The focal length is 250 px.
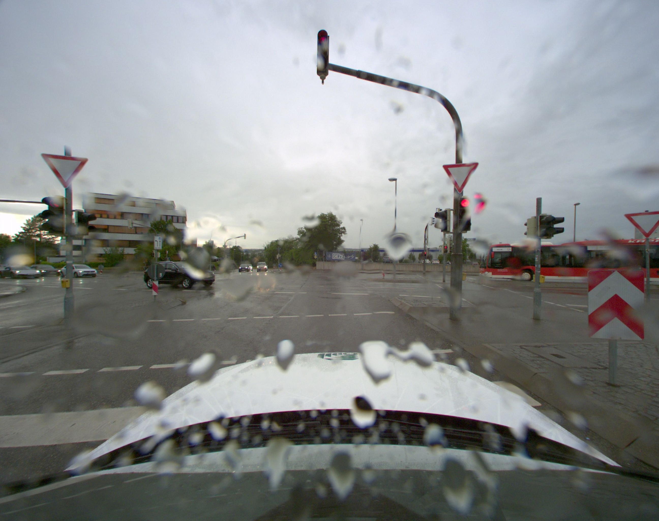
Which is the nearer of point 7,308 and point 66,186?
point 66,186

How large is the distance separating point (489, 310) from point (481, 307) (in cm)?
50

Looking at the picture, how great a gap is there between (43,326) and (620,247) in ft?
106

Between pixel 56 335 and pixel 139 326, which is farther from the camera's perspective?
pixel 139 326

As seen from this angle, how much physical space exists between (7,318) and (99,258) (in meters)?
62.7

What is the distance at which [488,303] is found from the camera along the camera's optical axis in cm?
910

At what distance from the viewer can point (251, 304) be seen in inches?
349

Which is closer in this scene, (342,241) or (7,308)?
(7,308)

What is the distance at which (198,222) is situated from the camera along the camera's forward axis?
37.7 m

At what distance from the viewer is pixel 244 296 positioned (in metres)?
11.4

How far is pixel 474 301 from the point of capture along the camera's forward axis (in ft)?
29.0

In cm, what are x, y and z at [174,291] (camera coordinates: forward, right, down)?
(924, -600, 119)

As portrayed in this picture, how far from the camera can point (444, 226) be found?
630 cm

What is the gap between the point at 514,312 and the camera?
7388 millimetres

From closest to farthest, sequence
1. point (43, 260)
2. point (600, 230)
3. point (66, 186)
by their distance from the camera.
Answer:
point (66, 186), point (600, 230), point (43, 260)

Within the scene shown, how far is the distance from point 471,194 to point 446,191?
59 cm

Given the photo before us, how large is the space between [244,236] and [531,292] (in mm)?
43134

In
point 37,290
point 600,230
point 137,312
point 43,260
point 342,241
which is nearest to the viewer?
point 137,312

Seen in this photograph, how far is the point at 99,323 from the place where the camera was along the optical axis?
627 cm

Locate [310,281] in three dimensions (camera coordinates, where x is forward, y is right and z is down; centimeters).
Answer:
(1861, -176, 169)

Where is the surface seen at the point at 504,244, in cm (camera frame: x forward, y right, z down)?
(1966, 1355, -118)

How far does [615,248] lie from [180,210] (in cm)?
7413

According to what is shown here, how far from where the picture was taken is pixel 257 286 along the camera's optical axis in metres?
16.2
